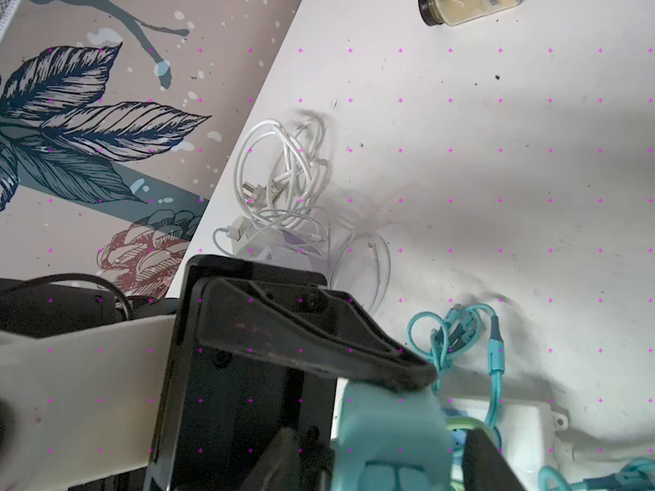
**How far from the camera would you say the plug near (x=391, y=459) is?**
8.0cm

